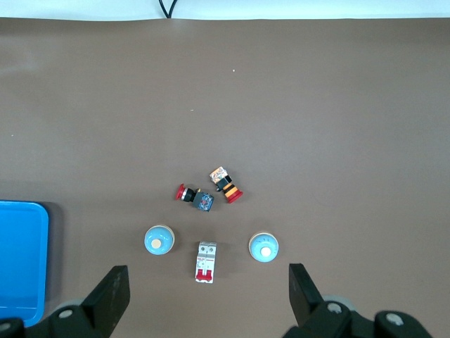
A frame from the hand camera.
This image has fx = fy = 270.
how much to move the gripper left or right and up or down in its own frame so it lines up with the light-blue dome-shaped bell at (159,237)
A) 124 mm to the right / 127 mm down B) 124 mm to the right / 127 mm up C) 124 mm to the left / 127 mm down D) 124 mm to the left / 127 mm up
C
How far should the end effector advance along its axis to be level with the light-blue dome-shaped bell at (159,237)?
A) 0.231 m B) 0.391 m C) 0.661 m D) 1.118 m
B
